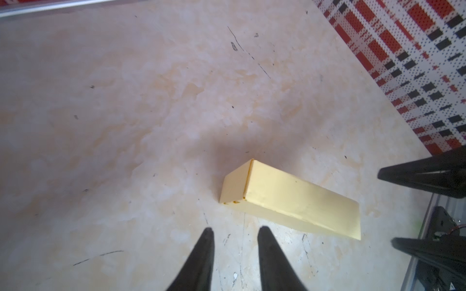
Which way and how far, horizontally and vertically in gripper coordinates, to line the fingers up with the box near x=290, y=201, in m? Right by 0.058 m / down by 0.040 m
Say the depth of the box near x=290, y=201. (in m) 0.172 m
